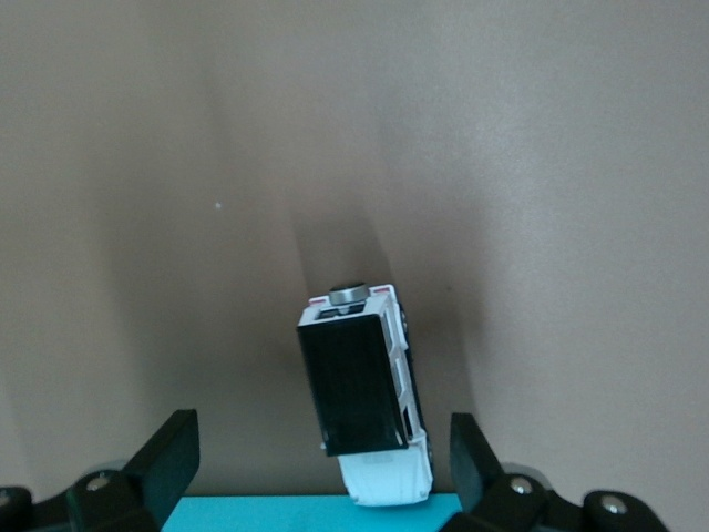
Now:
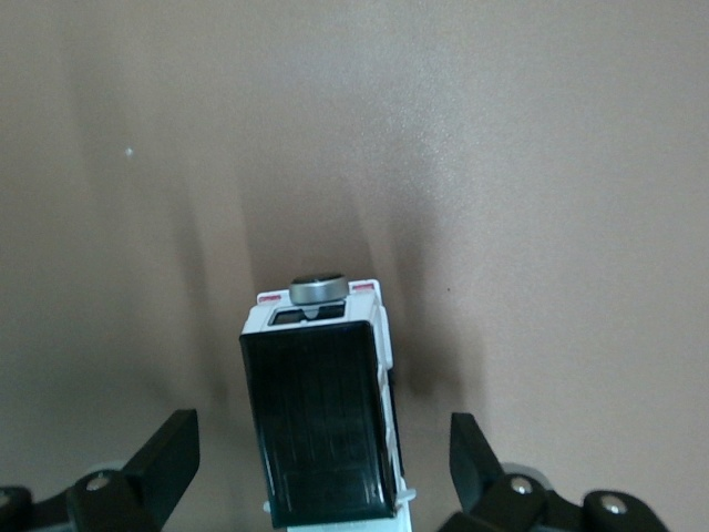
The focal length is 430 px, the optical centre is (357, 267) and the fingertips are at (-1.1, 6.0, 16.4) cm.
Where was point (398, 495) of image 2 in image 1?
[413, 436]
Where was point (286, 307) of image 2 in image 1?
[327, 307]
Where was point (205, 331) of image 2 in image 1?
[275, 322]
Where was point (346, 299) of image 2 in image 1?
[366, 300]
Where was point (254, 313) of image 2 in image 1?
[306, 312]
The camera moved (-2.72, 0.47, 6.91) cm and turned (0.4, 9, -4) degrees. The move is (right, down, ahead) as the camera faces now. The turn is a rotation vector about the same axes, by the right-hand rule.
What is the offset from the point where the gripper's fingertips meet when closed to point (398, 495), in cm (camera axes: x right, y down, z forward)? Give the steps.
In image 1: (413, 436)
Lens distortion: small
Corrected for the turn = (413, 436) rotated by (-0.4, -9, 4) degrees = (333, 440)
Shift in x = 333 - 398 = -65 px
Pixels from centre = 333 - 357 = -24 px
Depth = (focal length * move right - pixels from centre * move ahead) / shift = (430 * (-2.72) - (-24) * 6.91) / (-65) = (-1169.6 - (-165.84)) / (-65) = -1003.76 / (-65) = 15.4 cm
Right of the camera = (x - centre x) * depth / focal length = (398 - 357) * 15.4 / 430 = 1.5 cm
Down from the camera = (y - centre y) * depth / focal length = (495 - 267) * 15.4 / 430 = 8.2 cm
Offset = (right, down, depth) - fingertips = (1.5, 8.2, 15.4) - (-1.1, 6.0, 16.4) = (2.6, 2.2, -1.0) cm
Is that point where the fingertips would close? no
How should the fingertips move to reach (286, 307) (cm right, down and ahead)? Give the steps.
In image 1: (327, 307)
Lens distortion: small
Corrected for the turn = (327, 307) rotated by (-0.4, -9, 4) degrees = (255, 306)
Shift in x = 255 - 286 = -31 px
Pixels from centre = 255 - 357 = -102 px
Depth = (focal length * move right - pixels from centre * move ahead) / shift = (430 * (-2.72) - (-102) * 6.91) / (-31) = (-1169.6 - (-704.82)) / (-31) = -464.78 / (-31) = 15.0 cm
Right of the camera = (x - centre x) * depth / focal length = (286 - 357) * 15.0 / 430 = -2.5 cm
Down from the camera = (y - centre y) * depth / focal length = (307 - 267) * 15.0 / 430 = 1.4 cm
Offset = (right, down, depth) - fingertips = (-2.5, 1.4, 15.0) - (-1.1, 6.0, 16.4) = (-1.4, -4.6, -1.4) cm
Is that point where the fingertips would close? no
